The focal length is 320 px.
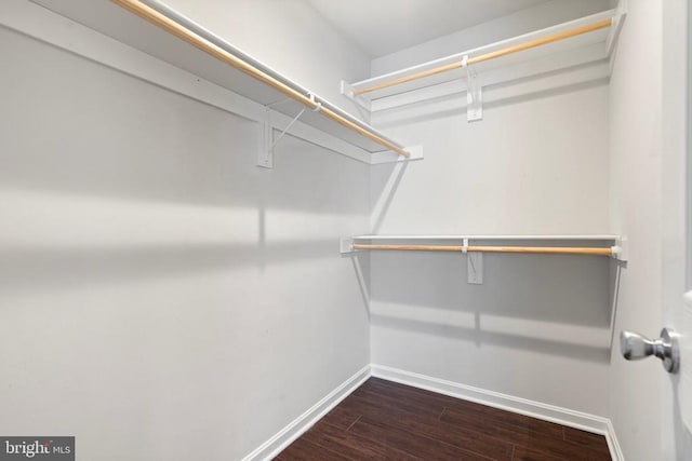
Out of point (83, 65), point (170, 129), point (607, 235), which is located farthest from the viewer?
point (607, 235)

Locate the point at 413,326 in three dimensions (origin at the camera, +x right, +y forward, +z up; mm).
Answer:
(489, 2285, -697)

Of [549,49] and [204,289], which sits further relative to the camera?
[549,49]

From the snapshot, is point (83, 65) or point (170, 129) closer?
point (83, 65)

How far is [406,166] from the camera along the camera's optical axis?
232 centimetres

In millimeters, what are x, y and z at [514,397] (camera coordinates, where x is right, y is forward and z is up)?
(1036, 1943, -1032)

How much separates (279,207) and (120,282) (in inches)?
30.5

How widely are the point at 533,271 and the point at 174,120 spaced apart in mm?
2029

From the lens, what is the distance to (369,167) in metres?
2.45

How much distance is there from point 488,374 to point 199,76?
2.27m

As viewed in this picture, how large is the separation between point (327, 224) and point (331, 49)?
114cm

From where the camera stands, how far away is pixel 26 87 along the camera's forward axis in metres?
0.85

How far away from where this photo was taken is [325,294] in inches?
77.7

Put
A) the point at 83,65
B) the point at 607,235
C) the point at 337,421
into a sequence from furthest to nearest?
the point at 337,421 → the point at 607,235 → the point at 83,65

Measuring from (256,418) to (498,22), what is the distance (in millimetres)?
2666

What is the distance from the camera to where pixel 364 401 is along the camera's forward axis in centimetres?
206

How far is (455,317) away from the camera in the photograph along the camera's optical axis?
2.13 m

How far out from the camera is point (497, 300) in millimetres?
2004

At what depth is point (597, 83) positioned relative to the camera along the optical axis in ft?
5.67

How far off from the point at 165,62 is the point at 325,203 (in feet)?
3.54

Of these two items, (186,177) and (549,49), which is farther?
(549,49)

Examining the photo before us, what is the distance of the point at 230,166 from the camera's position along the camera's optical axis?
55.0 inches

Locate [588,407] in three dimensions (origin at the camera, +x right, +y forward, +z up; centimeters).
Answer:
(136, 176, -99)
